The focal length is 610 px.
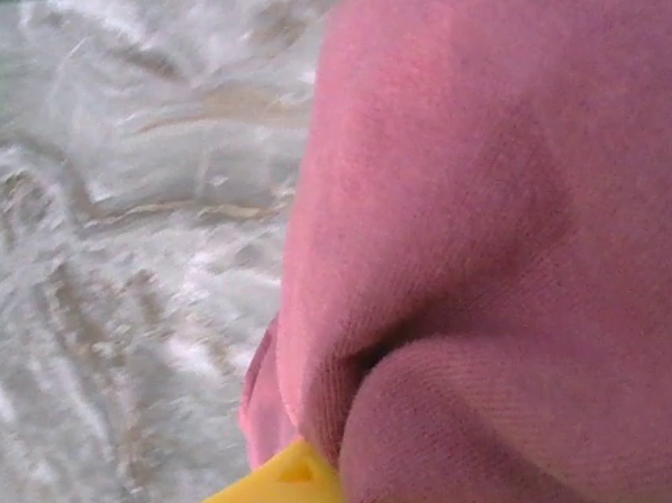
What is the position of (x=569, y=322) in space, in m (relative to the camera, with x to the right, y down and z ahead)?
(0.026, 0.008, 0.067)

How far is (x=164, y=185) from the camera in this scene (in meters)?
0.324

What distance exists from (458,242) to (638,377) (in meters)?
0.024

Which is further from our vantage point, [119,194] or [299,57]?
[119,194]

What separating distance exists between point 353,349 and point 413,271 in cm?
1.1

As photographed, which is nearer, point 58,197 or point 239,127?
point 239,127

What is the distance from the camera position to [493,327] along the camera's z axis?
0.069 m

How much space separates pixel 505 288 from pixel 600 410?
0.055 ft

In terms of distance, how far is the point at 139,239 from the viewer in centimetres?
33.0

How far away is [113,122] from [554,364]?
33.2 centimetres

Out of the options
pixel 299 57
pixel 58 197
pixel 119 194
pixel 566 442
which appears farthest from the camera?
pixel 58 197

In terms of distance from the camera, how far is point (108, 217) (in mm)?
343

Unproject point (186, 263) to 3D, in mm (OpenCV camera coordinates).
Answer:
(-75, 6, 312)

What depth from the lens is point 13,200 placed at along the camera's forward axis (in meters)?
0.388

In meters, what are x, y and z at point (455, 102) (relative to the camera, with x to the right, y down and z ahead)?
(0.015, -0.018, 0.073)

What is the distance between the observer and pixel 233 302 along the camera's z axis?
0.967ft

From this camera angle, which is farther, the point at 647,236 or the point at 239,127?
the point at 239,127

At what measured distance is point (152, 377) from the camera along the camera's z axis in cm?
31.7

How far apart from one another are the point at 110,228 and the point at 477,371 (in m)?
0.311

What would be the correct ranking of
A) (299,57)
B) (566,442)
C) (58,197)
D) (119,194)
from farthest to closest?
(58,197)
(119,194)
(299,57)
(566,442)

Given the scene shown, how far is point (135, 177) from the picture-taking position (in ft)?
1.100

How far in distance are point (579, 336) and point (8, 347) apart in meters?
0.388

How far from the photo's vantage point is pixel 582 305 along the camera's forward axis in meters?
0.067
